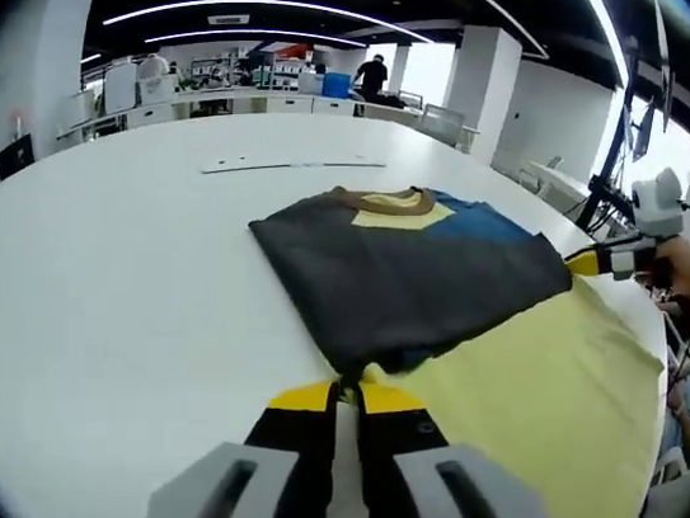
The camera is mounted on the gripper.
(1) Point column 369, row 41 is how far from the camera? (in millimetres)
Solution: 5251 mm
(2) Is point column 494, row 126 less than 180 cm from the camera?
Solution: nope
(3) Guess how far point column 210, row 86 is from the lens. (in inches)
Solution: 157.9 in
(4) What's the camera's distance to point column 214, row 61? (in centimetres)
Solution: 439.0 cm
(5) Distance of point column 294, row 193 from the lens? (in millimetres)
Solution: 290 mm
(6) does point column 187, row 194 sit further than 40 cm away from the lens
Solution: nope
